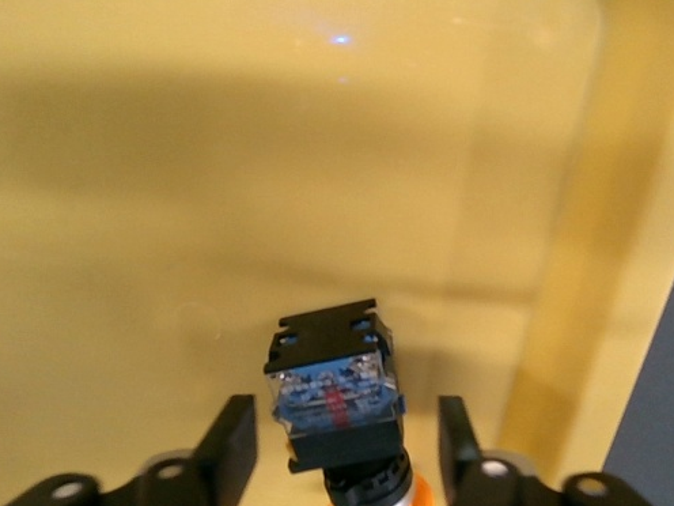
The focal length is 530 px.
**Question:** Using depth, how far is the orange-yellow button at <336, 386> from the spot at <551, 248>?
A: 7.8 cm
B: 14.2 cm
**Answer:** A: 7.8 cm

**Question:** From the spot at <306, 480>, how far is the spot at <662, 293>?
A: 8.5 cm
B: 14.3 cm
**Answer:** B: 14.3 cm

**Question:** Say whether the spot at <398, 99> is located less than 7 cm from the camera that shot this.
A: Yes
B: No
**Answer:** B: No

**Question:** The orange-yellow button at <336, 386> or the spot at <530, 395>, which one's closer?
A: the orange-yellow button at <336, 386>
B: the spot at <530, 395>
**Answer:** A: the orange-yellow button at <336, 386>

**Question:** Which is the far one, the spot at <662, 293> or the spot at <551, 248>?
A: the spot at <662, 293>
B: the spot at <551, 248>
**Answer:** B: the spot at <551, 248>

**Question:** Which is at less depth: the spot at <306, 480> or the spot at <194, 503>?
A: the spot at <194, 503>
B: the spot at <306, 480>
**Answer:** A: the spot at <194, 503>

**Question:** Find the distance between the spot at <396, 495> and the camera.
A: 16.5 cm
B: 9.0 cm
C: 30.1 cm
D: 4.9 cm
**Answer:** A: 16.5 cm

